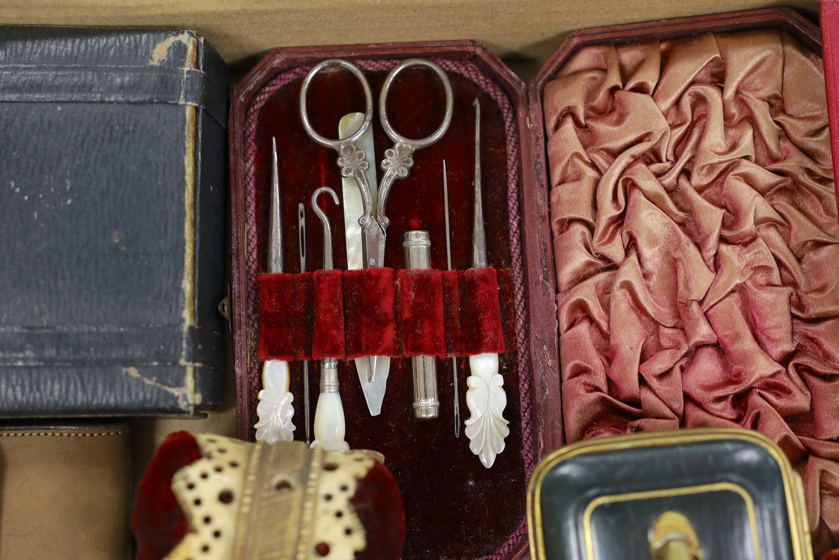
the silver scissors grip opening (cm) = 4.1
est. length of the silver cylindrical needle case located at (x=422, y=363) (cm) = 5.8
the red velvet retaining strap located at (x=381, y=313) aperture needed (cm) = 2.6
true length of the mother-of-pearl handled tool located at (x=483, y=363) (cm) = 11.3
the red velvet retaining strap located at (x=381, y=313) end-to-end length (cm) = 7.6
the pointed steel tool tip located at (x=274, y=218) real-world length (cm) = 4.2
